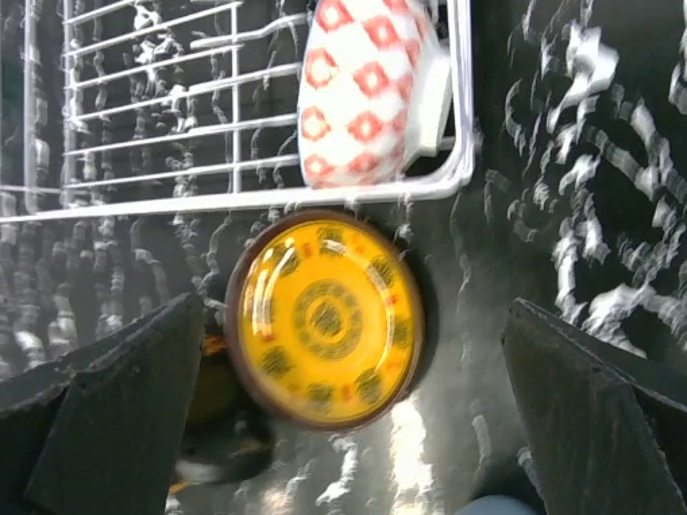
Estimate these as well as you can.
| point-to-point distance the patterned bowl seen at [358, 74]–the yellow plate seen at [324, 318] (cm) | 19.3 |
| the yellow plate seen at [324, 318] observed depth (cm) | 37.1 |
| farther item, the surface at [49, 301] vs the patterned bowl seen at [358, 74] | surface at [49, 301] |
